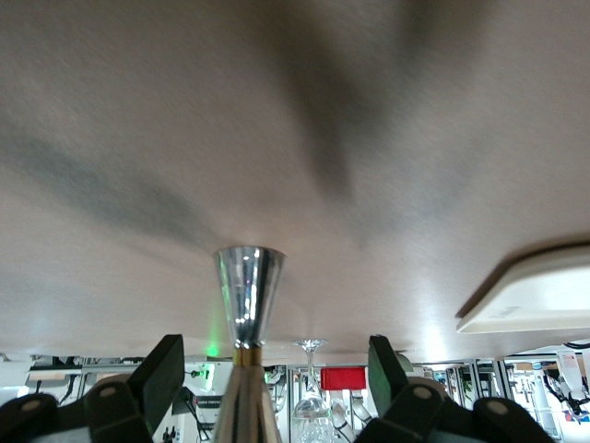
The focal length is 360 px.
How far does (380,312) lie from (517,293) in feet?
0.52

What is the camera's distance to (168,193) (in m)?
0.13

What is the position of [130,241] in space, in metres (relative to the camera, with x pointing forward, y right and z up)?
(0.170, -0.080, -0.008)

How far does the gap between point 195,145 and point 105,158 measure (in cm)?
2.9

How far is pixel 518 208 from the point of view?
0.14 meters

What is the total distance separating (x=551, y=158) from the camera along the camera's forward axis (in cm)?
11.2

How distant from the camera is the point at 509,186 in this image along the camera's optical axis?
0.421ft

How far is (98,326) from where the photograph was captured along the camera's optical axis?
424mm

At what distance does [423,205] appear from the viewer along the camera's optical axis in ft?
0.46

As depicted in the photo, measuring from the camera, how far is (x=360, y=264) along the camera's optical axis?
0.700 feet

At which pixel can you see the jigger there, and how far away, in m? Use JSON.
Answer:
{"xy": [249, 300], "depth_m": 0.179}

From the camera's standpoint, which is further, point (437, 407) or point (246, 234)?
point (246, 234)

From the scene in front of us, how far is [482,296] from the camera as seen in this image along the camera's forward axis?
30.8 cm

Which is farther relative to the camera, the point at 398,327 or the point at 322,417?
the point at 322,417

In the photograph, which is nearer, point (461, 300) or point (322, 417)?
point (461, 300)

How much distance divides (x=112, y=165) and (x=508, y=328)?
1.640 ft

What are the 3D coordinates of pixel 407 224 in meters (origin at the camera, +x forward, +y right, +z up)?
(0.159, 0.049, 0.000)

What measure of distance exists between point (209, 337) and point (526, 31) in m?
0.56
